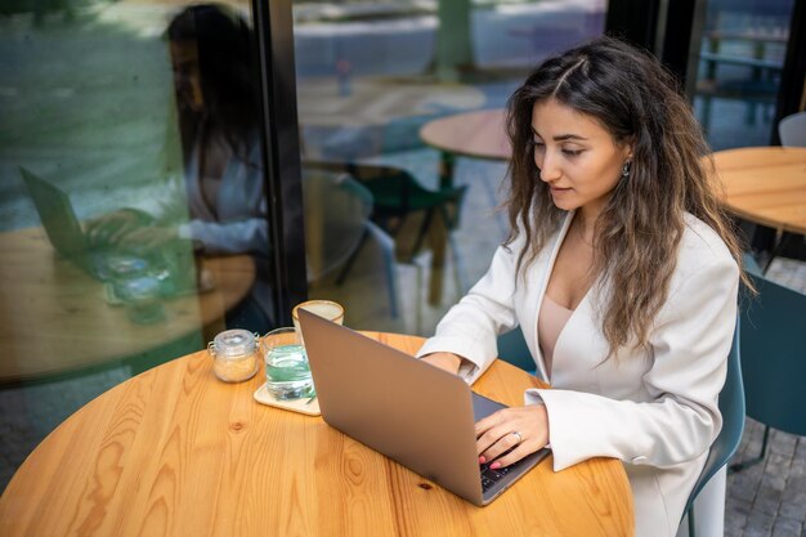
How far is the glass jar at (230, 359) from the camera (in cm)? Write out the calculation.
Edges: (233, 329), (233, 383)
Real size: about 10.9 cm
Apparent size = 383 - 329 = 54 px
Focal length: about 840 px
Depth = focal length * real size / apparent size = 840 * 10.9 / 54 = 169.6 cm
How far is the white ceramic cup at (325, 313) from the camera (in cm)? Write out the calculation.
Edges: (294, 328), (341, 305)
Real size: about 11.1 cm
Apparent size = sqrt((341 - 294)^2 + (328 - 305)^2) = 52 px
Depth = focal length * real size / apparent size = 840 * 11.1 / 52 = 179.3 cm
